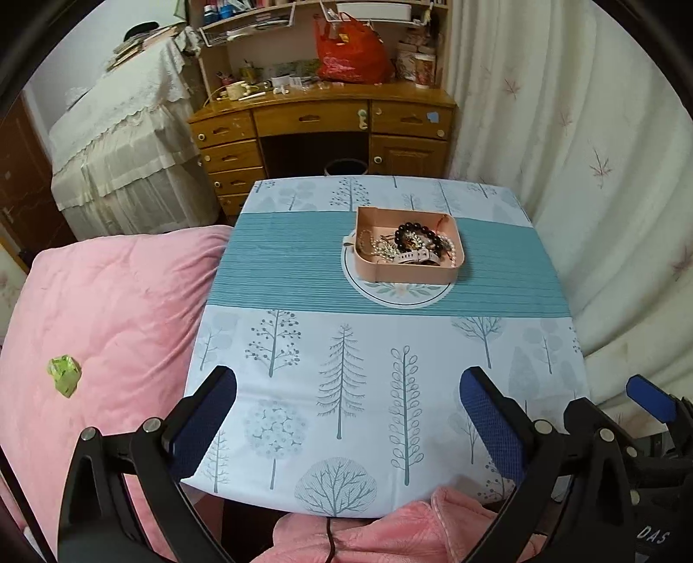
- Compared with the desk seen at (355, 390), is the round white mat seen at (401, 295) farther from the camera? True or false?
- True.
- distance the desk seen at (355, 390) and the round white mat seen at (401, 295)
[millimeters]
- 164 mm.
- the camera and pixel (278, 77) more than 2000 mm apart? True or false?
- False.
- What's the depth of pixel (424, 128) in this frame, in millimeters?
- 909 mm.
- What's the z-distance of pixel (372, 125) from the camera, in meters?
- 0.932 m.
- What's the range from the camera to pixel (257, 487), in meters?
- 0.265 m.
